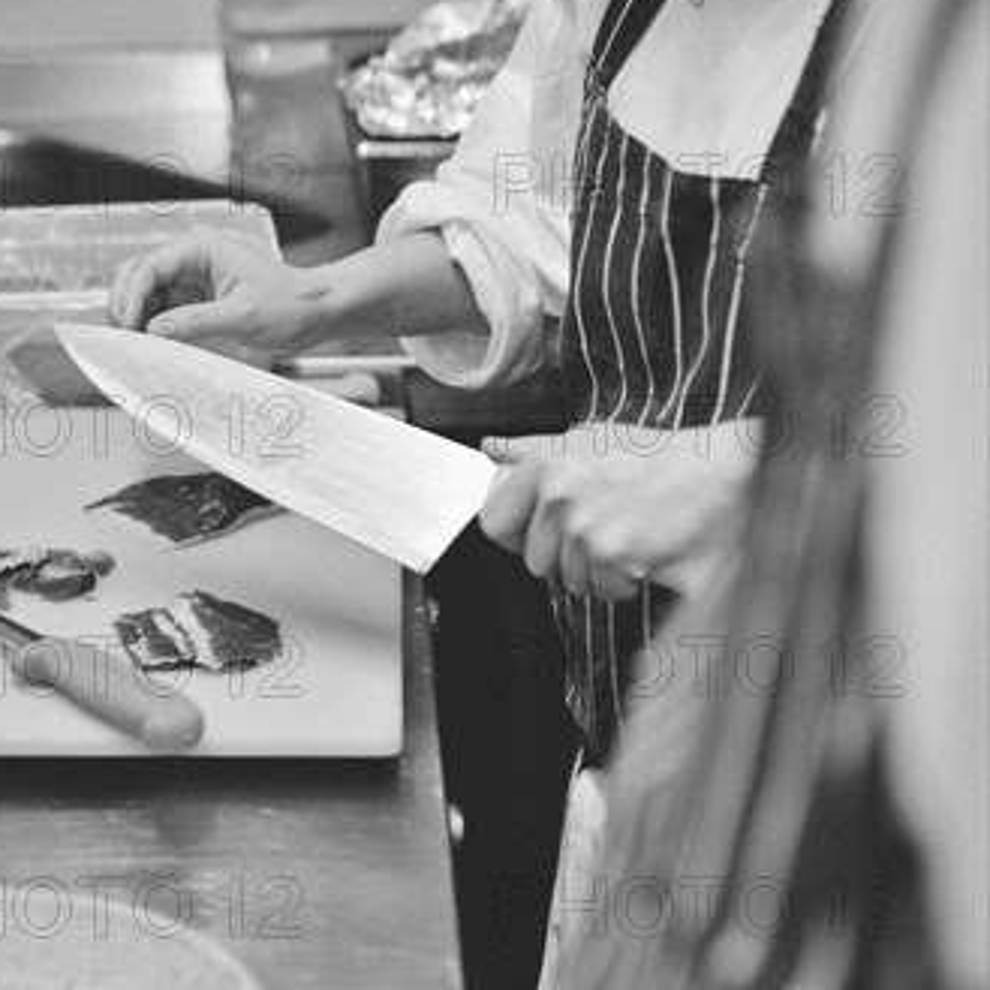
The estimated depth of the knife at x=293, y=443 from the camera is 5.5 ft.
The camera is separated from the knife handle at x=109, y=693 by 4.9 ft.
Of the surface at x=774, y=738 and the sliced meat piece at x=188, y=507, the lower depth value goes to the surface at x=774, y=738.
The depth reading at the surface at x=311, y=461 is 5.5 ft.
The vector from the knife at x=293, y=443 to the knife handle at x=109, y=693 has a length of 0.8 ft.
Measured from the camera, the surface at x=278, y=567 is 5.5 ft away.
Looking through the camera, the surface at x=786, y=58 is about 5.7 ft away.
